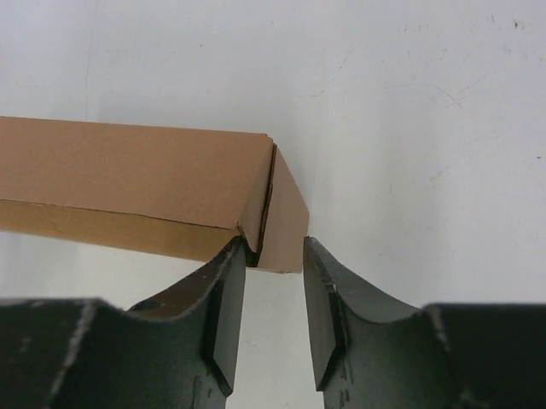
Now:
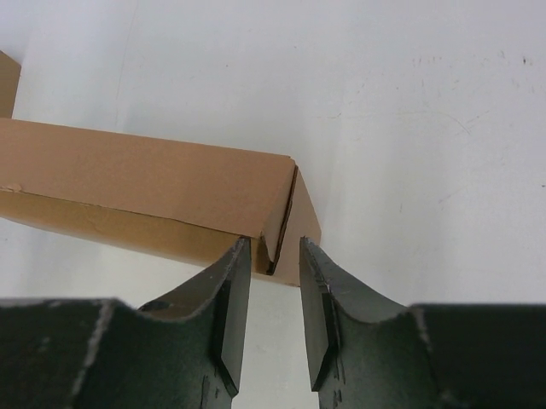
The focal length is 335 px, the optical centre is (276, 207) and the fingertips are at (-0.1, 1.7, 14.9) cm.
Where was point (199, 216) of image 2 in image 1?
[167, 209]
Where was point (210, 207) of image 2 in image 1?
[179, 198]
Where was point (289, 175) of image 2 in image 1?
[267, 156]
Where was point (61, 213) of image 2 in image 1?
[18, 214]
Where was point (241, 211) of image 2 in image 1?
[215, 200]
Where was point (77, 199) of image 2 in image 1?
[27, 199]
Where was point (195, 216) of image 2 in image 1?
[163, 209]
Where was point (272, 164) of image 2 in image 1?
[247, 145]
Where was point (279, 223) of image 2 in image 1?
[259, 210]
